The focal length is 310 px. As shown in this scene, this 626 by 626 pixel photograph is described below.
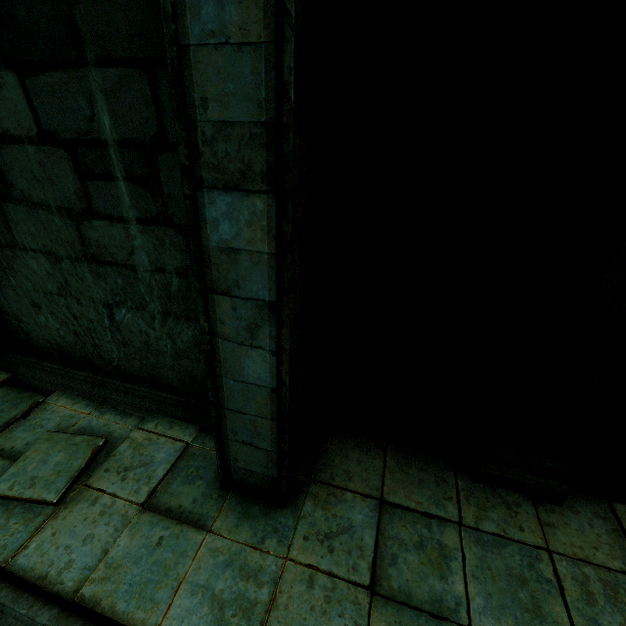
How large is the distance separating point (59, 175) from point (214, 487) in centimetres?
371

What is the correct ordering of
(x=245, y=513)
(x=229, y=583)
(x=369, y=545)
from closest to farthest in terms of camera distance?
1. (x=229, y=583)
2. (x=369, y=545)
3. (x=245, y=513)

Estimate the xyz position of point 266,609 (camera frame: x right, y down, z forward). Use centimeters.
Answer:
(-38, 245, 259)

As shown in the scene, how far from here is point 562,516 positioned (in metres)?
3.29

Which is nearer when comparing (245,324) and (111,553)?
(245,324)

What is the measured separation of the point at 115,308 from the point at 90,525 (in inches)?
93.2

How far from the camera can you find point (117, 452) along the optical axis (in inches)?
149

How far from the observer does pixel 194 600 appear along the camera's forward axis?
2.63m

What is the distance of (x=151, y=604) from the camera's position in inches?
102

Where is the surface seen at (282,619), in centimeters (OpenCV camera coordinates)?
(-25, 250, 255)

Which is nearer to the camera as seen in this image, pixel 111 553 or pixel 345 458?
pixel 111 553

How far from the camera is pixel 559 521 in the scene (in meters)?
3.25

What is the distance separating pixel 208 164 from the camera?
2014mm

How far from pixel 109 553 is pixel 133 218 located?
322cm

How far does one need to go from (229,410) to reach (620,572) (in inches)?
154

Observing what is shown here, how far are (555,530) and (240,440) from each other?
3.31m

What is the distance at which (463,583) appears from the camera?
280cm

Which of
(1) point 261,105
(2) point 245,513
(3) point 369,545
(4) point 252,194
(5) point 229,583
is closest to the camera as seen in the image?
(1) point 261,105

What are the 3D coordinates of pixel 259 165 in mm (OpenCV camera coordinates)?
(-328, -906, 1927)

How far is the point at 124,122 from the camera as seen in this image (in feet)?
9.11

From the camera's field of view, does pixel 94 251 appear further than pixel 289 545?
Yes

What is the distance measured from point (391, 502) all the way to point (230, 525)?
1.69 m

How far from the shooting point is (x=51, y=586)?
2.70m
